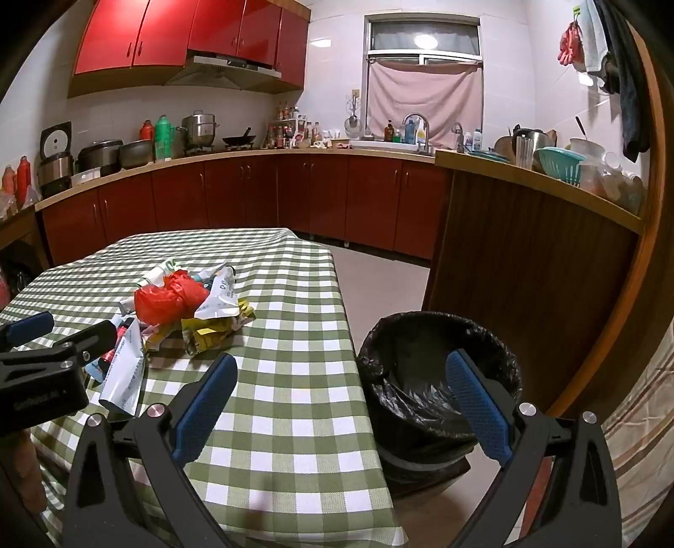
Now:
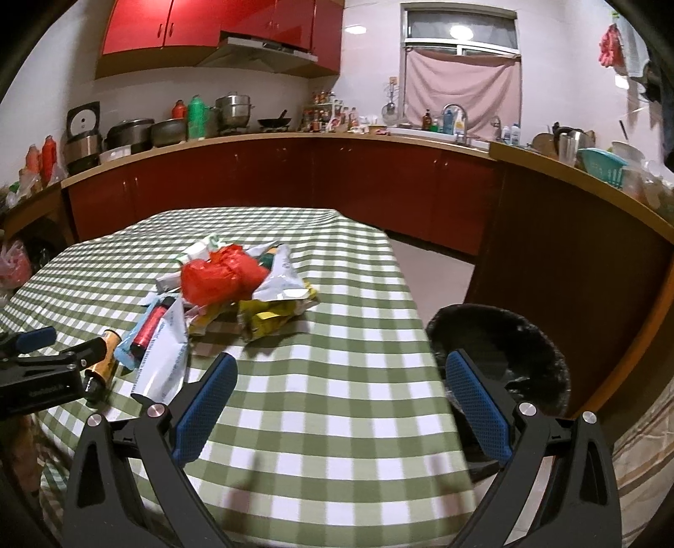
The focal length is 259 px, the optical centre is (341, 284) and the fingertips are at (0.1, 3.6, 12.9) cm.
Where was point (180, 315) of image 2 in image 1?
[137, 333]
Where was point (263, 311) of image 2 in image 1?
[203, 328]
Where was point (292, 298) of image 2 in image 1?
[227, 315]
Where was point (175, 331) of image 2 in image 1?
[133, 347]
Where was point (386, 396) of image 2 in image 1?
[307, 400]
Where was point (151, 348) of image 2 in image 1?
[114, 363]
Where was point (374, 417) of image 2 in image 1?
[294, 418]
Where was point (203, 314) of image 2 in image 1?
[156, 332]
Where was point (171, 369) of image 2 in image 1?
[130, 379]
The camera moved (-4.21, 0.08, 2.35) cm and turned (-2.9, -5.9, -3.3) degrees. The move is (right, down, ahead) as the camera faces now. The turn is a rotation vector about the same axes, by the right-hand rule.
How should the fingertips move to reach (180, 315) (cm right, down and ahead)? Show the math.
Same point in image 1: (137, 333)
Lens distortion: too large to triangulate
Estimated depth ≈ 19.0 cm
Right of the camera ≈ -13.8 cm
Down from the camera ≈ 2.6 cm
Offset = (right, down, depth) - fingertips = (-13.8, 2.6, 19.0) - (0.1, 3.6, 12.9) = (-13.9, -1.0, 6.1) cm
Between the fingers? no
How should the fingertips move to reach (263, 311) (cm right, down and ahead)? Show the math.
Same point in image 1: (203, 328)
Lens distortion: too large to triangulate
Estimated depth ≈ 20.6 cm
Right of the camera ≈ -6.4 cm
Down from the camera ≈ 2.2 cm
Offset = (right, down, depth) - fingertips = (-6.4, 2.2, 20.6) - (0.1, 3.6, 12.9) = (-6.5, -1.4, 7.7) cm
Between the fingers? no
